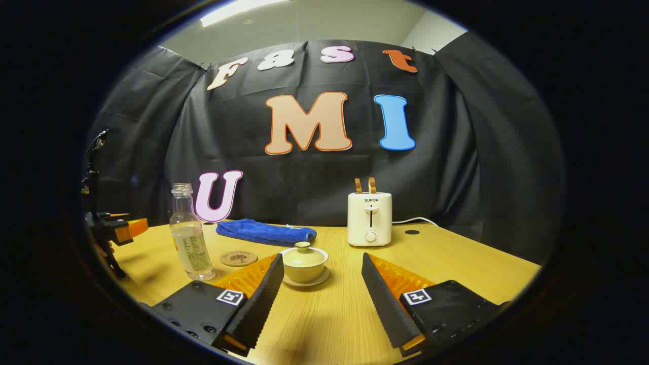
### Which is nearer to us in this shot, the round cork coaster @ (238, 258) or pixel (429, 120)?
round cork coaster @ (238, 258)

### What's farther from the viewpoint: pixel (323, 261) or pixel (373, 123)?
pixel (373, 123)

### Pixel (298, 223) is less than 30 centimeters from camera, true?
nope

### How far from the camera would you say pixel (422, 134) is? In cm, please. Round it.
66

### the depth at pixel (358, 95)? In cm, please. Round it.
68

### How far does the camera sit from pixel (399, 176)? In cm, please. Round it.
69

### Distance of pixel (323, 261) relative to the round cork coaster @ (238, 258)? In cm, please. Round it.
23

